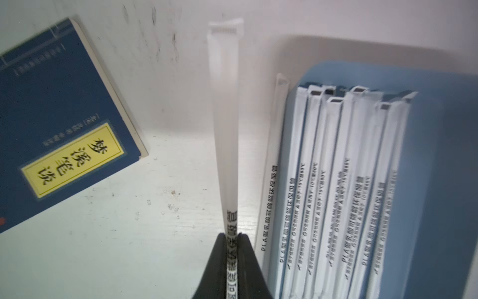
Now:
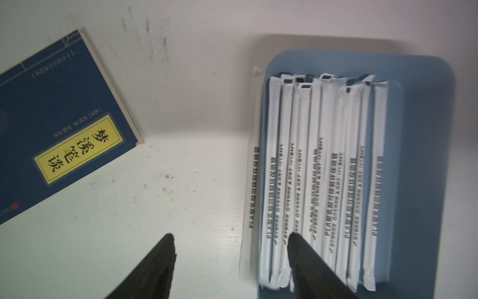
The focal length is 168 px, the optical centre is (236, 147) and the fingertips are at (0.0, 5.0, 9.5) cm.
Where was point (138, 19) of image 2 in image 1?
[142, 8]
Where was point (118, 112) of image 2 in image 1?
[119, 119]
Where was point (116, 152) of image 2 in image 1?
[116, 165]
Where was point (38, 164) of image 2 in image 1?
[27, 176]
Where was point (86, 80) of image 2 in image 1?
[81, 81]
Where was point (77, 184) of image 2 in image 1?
[72, 198]
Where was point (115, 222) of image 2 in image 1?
[114, 239]
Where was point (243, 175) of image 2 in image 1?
[257, 194]
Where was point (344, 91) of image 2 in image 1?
[379, 107]
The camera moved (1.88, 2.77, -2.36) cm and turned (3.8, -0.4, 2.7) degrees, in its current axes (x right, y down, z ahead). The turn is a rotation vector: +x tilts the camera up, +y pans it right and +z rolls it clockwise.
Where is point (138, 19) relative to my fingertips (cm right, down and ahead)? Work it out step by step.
Same point in image 1: (142, 8)
Lens distortion: small, but non-square pixels can throw off triangulation
Estimated depth ≈ 18.5 cm
Right of the camera ≈ -10.9 cm
Down from the camera ≈ -13.2 cm
Offset = (right, down, depth) − fingertips = (-10.9, -13.2, 18.5) − (0.0, 5.0, 9.5) = (-10.9, -18.2, 9.0) cm
Would closing now pinch that exact spot? no
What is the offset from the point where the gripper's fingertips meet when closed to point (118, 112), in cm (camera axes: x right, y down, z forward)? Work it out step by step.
Same point in image 1: (119, 119)
Lens distortion: small
Without the rotation = (119, 119) rotated by (-3.8, 0.4, -2.7) degrees = (121, 136)
Parallax in y = 136 − 112 = 24 px
Pixels from centre = 136 − 147 = -11 px
Depth = (focal length × move down − pixels from centre × move ahead) ÷ parallax = (168 × 2.77 − (-11) × (-2.36)) ÷ 24 = (465.36 − 25.96) ÷ 24 = 439.4 ÷ 24 = 18.3 cm
Right of the camera ≈ -12.9 cm
Down from the camera ≈ -3.6 cm
Offset = (right, down, depth) − fingertips = (-12.9, -3.6, 18.3) − (0.0, 5.0, 9.5) = (-12.9, -8.6, 8.8) cm
Would closing now pinch that exact spot? no
